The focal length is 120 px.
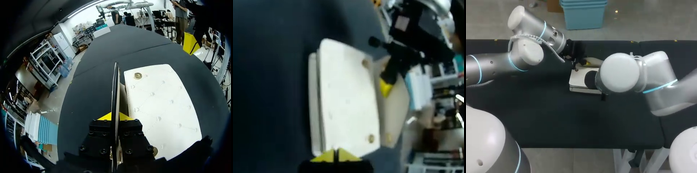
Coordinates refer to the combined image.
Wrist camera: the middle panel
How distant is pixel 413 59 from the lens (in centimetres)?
18.7

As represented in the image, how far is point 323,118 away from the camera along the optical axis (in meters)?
0.159

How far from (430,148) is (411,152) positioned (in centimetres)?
74.8

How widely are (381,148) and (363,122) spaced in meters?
0.216

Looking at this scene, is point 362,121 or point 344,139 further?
point 362,121

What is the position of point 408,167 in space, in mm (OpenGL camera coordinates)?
(1816, -2195, -2584)

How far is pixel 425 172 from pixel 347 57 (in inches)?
143.23

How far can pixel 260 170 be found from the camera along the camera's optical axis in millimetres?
114

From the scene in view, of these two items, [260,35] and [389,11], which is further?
[389,11]

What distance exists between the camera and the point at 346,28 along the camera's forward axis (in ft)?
1.114

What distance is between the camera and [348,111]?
19.0 centimetres

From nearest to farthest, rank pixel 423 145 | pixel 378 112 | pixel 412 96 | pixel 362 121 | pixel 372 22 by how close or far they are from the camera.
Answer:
1. pixel 362 121
2. pixel 378 112
3. pixel 372 22
4. pixel 412 96
5. pixel 423 145

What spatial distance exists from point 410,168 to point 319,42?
390.8 cm

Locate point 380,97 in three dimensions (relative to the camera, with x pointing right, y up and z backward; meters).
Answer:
(0.071, -0.022, -0.256)

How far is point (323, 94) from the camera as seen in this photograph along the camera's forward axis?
0.167 m

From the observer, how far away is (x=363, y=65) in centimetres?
24.6

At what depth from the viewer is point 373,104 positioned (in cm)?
23.6
